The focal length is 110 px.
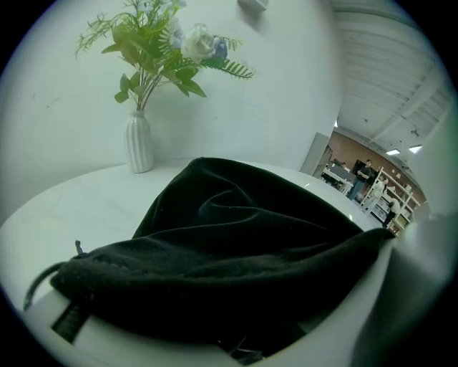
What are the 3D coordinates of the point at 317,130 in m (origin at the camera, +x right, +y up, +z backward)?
(0.875, 0.510, -0.823)

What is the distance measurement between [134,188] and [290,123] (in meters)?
0.713

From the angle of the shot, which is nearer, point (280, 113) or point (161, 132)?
point (161, 132)

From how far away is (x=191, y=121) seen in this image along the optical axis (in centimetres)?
26.2

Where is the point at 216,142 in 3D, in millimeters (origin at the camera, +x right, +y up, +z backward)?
(-41, 132, -340)

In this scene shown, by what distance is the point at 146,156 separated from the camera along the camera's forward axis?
0.197 meters

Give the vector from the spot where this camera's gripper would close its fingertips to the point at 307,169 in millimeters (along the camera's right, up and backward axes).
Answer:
(778, 178, -834)

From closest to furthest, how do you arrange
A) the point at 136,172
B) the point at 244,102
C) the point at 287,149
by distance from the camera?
the point at 136,172, the point at 244,102, the point at 287,149

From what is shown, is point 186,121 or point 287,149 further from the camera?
point 287,149

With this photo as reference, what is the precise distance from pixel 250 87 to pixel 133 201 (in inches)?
17.42

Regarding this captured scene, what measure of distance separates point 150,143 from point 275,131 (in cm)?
51.4

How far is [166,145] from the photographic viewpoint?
25.8cm

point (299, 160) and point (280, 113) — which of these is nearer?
point (280, 113)

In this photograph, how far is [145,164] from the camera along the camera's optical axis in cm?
20.1

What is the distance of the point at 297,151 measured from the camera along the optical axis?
0.744m

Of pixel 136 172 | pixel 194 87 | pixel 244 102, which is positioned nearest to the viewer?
pixel 194 87

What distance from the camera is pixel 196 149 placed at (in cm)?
31.4

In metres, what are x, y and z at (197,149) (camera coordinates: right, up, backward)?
(-0.096, 0.102, -0.317)

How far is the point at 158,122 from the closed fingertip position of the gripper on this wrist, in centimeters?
28.9

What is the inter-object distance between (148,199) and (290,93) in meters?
0.675

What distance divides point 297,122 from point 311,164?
0.545 meters

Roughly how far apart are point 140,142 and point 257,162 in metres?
0.474

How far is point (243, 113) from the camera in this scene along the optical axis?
336 millimetres

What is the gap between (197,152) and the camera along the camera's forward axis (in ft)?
1.057

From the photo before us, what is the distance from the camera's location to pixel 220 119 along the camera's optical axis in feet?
0.999

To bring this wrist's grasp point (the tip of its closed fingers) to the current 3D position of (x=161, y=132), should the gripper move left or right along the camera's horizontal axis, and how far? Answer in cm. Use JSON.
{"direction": "left", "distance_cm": 17.7}
